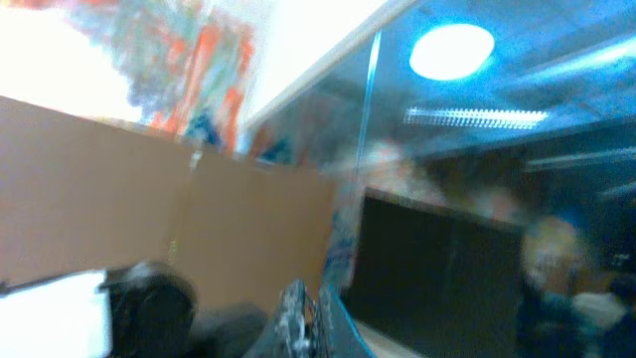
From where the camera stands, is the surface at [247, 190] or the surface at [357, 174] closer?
the surface at [247, 190]
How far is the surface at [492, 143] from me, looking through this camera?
about 258 cm
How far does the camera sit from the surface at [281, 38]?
about 210 cm
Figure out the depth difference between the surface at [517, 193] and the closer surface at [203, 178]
about 176 cm
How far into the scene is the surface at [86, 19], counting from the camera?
about 206 cm
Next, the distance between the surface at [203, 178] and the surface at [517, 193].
about 259 cm
